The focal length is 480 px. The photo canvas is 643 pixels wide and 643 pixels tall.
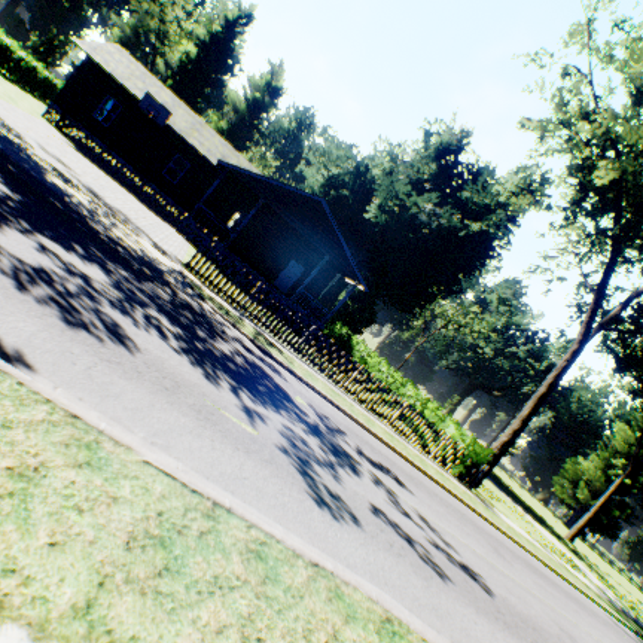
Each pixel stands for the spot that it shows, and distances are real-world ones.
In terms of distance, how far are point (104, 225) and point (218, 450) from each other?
9.03 m

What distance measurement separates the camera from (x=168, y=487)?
3927 mm

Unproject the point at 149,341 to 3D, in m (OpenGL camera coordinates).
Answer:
(-2.61, -0.31, -7.08)

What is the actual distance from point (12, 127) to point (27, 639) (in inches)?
718

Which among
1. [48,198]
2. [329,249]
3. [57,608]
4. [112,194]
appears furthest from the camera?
[329,249]

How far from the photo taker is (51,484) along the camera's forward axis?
298 cm

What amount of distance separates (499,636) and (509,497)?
31.7 m

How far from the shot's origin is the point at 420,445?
19483mm

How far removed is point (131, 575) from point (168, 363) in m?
4.28

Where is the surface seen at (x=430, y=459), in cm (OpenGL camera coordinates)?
(439, -559, -1945)

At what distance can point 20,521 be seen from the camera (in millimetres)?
2565

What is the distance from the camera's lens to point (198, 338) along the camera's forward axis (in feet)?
30.6

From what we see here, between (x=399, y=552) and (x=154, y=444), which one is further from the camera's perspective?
(x=399, y=552)

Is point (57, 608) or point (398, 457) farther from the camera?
point (398, 457)

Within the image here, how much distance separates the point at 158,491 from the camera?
376 centimetres

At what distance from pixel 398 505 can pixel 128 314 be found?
6.24 metres

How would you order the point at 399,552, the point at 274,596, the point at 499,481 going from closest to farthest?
the point at 274,596, the point at 399,552, the point at 499,481

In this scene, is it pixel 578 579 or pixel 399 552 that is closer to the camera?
pixel 399 552

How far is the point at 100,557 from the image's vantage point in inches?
109

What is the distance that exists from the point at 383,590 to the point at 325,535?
2.89 feet

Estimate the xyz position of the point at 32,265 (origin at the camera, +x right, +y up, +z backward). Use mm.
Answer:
(-3904, 748, -6256)

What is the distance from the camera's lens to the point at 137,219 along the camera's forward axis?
18618mm

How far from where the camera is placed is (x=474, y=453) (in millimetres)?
21104
